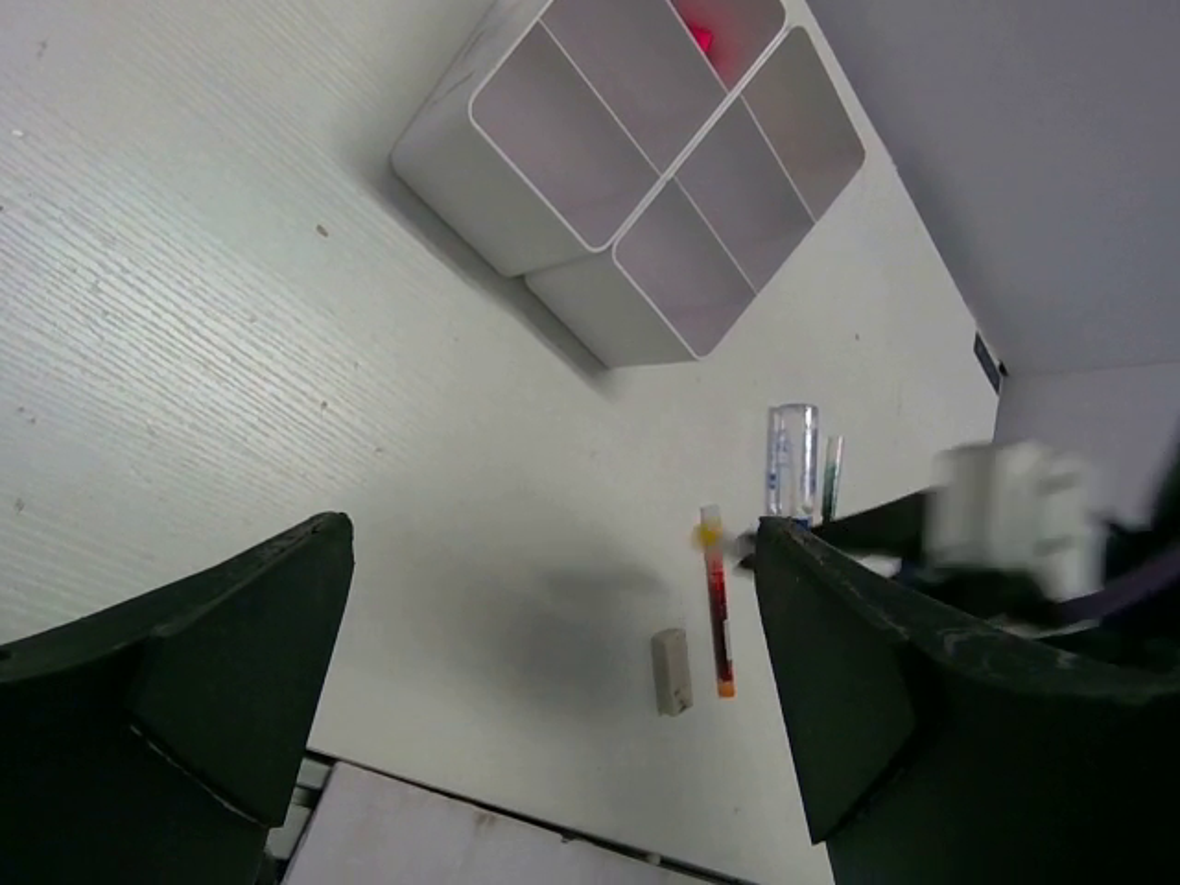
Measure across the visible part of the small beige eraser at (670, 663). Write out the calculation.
Physical size: about 5.6 cm
Edges: (667, 629), (676, 713)
Size in the image = sqrt((676 - 667)^2 + (713 - 629)^2) = 84 px
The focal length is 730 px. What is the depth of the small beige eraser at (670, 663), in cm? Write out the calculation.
Distance from the camera = focal length * physical size / size in the image = 730 * 5.6 / 84 = 48.7 cm
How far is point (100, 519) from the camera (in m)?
0.269
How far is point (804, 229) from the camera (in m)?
0.416
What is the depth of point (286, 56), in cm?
32.2
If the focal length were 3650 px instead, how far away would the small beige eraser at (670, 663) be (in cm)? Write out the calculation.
Distance from the camera = focal length * physical size / size in the image = 3650 * 5.6 / 84 = 243.3 cm
